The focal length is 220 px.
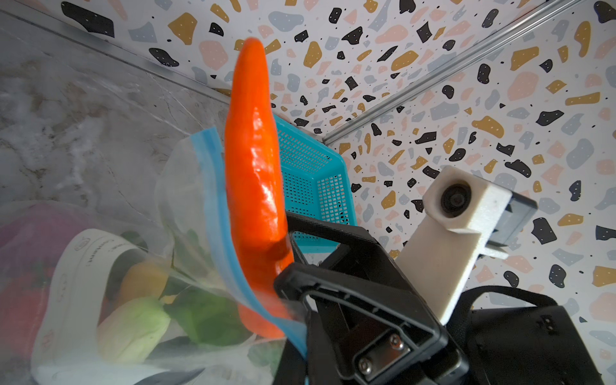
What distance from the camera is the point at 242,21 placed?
1.256 ft

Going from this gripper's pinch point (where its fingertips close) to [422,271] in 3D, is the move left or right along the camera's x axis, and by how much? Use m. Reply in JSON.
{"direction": "right", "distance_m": 0.079}

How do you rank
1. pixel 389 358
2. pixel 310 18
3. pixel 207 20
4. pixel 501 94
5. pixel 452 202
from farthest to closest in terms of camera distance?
1. pixel 501 94
2. pixel 310 18
3. pixel 207 20
4. pixel 452 202
5. pixel 389 358

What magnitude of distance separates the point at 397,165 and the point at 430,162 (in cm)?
9.4

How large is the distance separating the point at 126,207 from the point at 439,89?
2.612ft

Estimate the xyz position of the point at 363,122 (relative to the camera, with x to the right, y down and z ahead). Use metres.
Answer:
(0.208, -0.263, 0.759)

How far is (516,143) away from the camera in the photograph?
55.2 cm

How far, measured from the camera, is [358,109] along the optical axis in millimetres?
718

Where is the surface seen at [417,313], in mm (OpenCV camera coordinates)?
(57, 52, 109)

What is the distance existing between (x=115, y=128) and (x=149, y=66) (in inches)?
5.78

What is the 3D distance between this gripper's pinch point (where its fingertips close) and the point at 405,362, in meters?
0.062

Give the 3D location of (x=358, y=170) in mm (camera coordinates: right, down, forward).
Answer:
(199, -109, 792)

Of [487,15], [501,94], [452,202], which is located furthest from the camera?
[501,94]

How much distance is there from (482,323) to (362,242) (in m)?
0.105

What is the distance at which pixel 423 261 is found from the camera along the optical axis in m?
0.145

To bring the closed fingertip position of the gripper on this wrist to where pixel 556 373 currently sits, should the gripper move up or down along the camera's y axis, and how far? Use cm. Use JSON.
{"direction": "down", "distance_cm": 4.1}

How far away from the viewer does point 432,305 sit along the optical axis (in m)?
0.132

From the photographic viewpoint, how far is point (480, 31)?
20.67 inches

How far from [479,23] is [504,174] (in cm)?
34.6

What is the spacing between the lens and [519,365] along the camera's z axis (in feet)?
0.446

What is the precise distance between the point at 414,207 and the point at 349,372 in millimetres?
662

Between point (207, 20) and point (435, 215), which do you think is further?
point (207, 20)

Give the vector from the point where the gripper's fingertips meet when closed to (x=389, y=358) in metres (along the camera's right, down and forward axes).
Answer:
(0.045, 0.024, 0.017)

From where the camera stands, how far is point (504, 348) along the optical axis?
5.65 inches

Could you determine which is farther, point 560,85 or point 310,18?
point 560,85

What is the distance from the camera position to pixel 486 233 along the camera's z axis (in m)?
0.120

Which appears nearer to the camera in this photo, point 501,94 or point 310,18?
point 310,18
